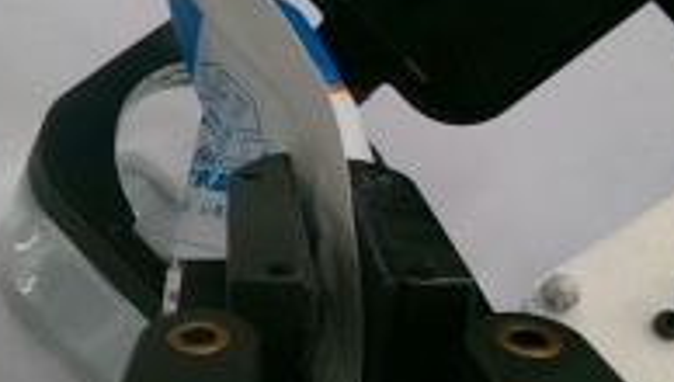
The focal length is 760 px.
Could you work out the distance between pixel (x=470, y=241) and pixel (x=237, y=300) (m)? Roughly is fine. Leave out the unit. 0.25
Quick one: depth of pixel (x=470, y=241) (m)? Roughly is fine. Leave out the unit. 0.32
Please report the distance between the lens and pixel (x=432, y=12). Measure in m. Roughly is fine. Leave out the unit. 0.19
Pixel (x=363, y=81) is how far from pixel (x=432, y=12) (m)? Roughly is fine. Leave out the unit. 0.03
what is distance of pixel (x=237, y=300) to the camera
Measure in m. Roughly is fine. Leave out the unit. 0.08
